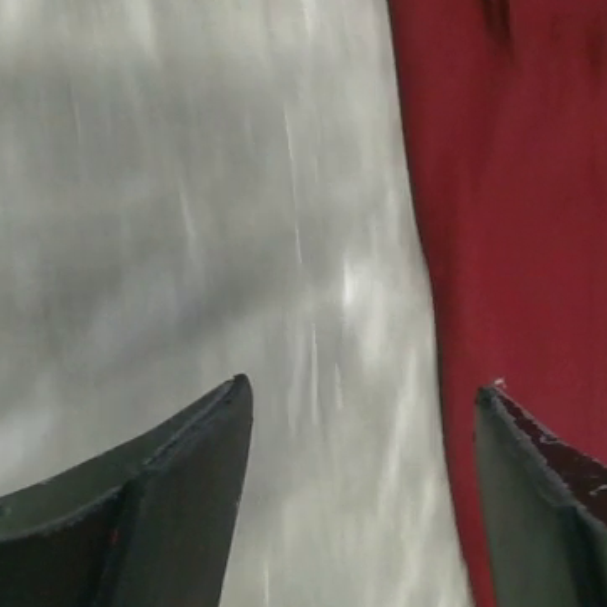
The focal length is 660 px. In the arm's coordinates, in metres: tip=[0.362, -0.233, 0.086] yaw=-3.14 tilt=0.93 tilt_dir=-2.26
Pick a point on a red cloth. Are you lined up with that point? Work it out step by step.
Red cloth: pixel (577, 47)
Going straight down, the gripper lands at: (217, 338)
Error right in the picture ≈ 0.159 m
Error up in the picture ≈ 0.103 m
Picture right, in the arm's axes = (cos(yaw), sin(yaw)) = (cos(-3.14), sin(-3.14)) = (-1.000, -0.002)
Picture up, in the arm's axes = (-sin(yaw), cos(yaw)) = (0.002, -1.000)
Move = error right * picture right + error up * picture up = 0.159 * (-1.000, -0.002) + 0.103 * (0.002, -1.000) = (-0.159, -0.103) m
New position = tip + move = (0.362, -0.233) + (-0.159, -0.103) = (0.203, -0.336) m
Distance to move = sqrt((-0.159)^2 + (-0.103)^2) = 0.189 m
Lined up (within 0.02 m)? 0.189 >= 0.02, so no
